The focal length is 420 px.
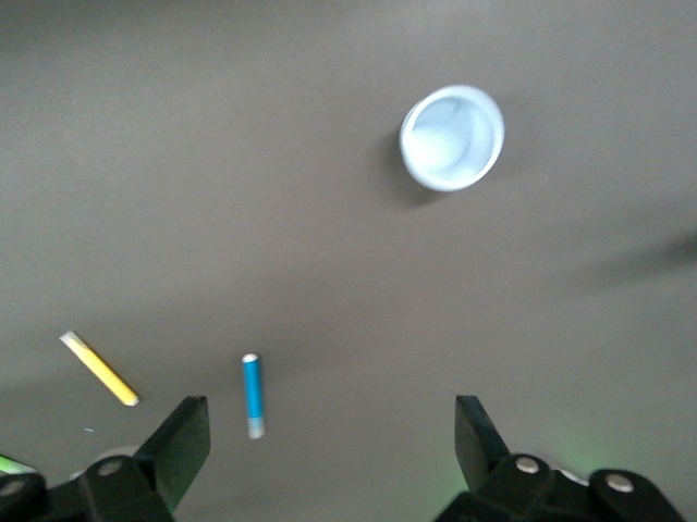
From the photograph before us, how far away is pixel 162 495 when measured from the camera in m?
0.117

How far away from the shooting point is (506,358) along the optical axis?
1.887ft

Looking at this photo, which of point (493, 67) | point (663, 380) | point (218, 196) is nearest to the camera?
point (493, 67)

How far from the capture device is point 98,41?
45.5 cm

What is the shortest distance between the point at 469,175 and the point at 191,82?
322 millimetres

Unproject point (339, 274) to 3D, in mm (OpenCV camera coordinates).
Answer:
(-16, 15, 538)

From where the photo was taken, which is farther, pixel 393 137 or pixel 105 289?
pixel 105 289

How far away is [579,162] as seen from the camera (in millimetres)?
490

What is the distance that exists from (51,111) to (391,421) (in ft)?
1.921

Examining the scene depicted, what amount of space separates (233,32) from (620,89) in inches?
16.92

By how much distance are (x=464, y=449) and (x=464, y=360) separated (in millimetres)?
461

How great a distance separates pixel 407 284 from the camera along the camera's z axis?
0.542 meters

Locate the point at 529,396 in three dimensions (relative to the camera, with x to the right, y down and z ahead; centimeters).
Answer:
(25.3, 19.0, 59.5)

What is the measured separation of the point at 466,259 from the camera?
1.738ft

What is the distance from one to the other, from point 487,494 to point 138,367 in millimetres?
601

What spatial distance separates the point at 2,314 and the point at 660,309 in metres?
0.877

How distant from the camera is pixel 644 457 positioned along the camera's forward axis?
0.628 m

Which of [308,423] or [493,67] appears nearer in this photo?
[493,67]

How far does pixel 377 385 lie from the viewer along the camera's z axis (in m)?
0.591

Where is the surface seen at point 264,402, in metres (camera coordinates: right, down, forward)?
(-0.125, 0.201, 0.602)

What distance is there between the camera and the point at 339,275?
53.9 centimetres

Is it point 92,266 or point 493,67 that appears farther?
point 92,266

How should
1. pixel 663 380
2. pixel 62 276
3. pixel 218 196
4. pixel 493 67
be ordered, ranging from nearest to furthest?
1. pixel 493 67
2. pixel 218 196
3. pixel 62 276
4. pixel 663 380
